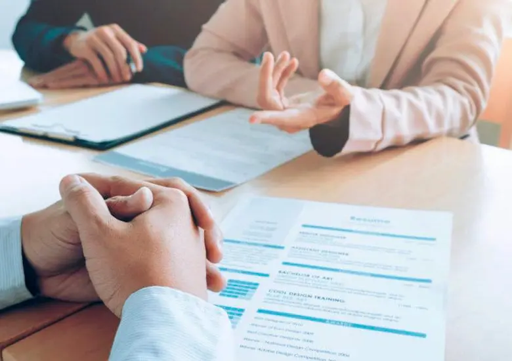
Please verify whether the lens is less than 2 m from the surface at (470, 239). -> Yes
How far back from the lens is the surface at (439, 260)? Use m. Round it. Reply in plain English. -> The camera is 0.82 m from the surface at (439, 260).
Where along the depth axis is the resume paper at (211, 151), counting from the camera? Use m. Round it. Reply in plain English. -> About 1.07 m from the camera.
The surface at (24, 46) is how far from the camera? Use m. Round it. Reply in plain English. -> Depth: 1.58 m.
